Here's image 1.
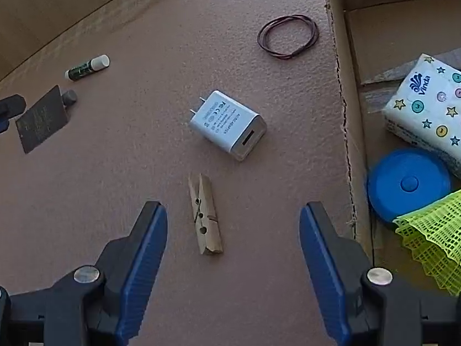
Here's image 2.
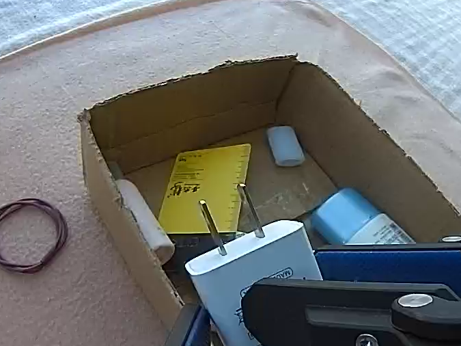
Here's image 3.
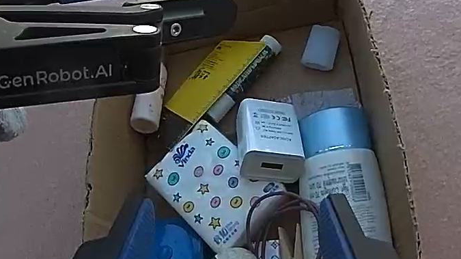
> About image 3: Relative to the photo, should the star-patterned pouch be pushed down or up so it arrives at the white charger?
Up
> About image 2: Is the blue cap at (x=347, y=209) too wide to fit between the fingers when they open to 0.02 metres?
Yes
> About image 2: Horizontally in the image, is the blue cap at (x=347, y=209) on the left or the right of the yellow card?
Right
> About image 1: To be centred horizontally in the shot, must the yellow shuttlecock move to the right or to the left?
Left
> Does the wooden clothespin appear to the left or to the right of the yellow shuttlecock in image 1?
Left
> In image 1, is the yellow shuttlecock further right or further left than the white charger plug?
Right
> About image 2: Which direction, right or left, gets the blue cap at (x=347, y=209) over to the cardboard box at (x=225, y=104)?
Left
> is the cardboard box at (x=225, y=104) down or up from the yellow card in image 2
Up
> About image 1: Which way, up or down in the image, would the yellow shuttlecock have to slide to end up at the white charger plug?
Up
